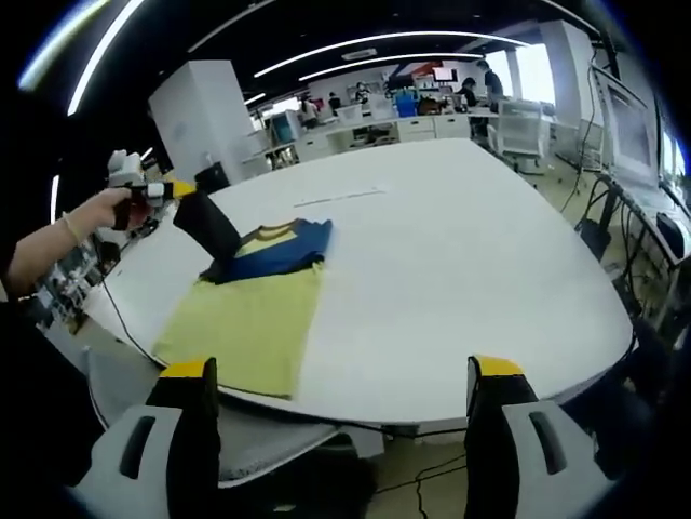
**Of pixel (471, 111) and pixel (247, 430), which is a longer way from the camera? Answer in a sentence.**
The more distant is pixel (471, 111).

**Which one is more in the foreground, pixel (363, 362) or pixel (368, 95)? Answer in a sentence.**
Pixel (363, 362) is in front.

**How far away from the viewer does pixel (272, 287) sit? Tell me briefly.**
0.419 meters, roughly.

**Quick check: how far is pixel (478, 297) from pixel (247, 430)? Answer in a sentence.**
My estimate is 0.362 meters.

